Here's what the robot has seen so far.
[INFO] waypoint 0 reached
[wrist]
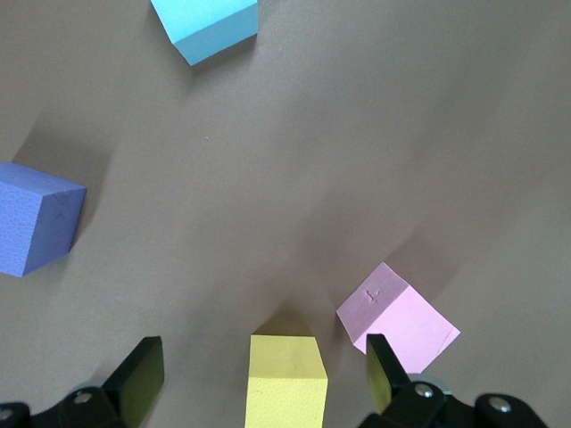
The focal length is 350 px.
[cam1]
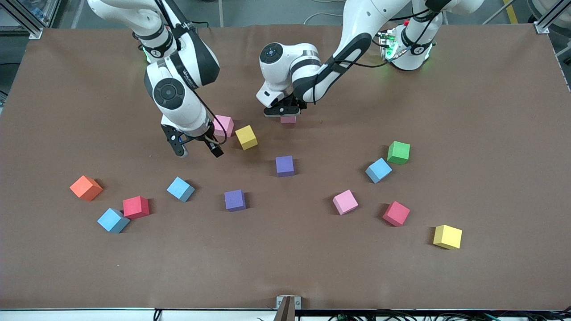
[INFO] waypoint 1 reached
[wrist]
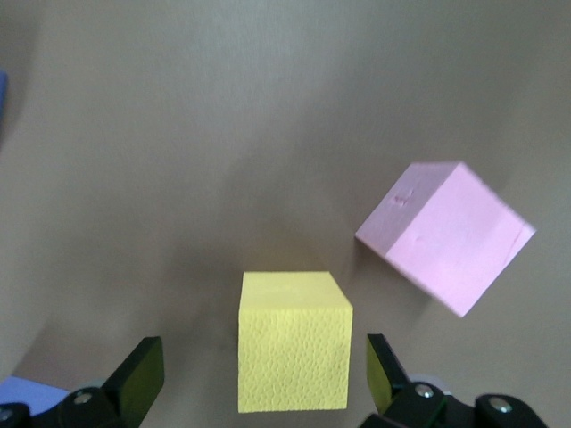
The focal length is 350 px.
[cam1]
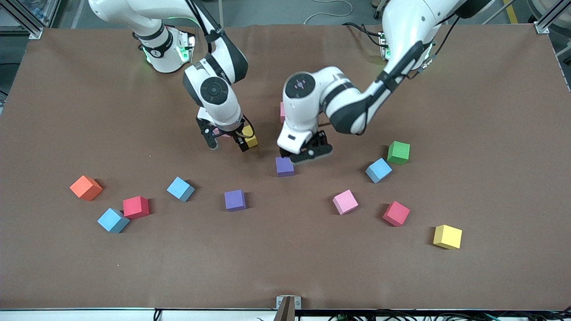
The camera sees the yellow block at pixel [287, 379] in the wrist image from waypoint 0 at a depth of 26.0 centimeters.
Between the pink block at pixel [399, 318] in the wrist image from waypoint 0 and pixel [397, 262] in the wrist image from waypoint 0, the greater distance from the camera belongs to pixel [397, 262] in the wrist image from waypoint 0.
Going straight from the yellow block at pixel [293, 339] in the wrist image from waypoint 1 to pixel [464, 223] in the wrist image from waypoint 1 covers 11.0 centimeters.
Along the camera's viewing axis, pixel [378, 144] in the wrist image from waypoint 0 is 29.4 centimeters out.
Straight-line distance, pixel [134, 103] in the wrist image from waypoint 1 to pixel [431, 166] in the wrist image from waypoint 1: 18.7 centimeters.
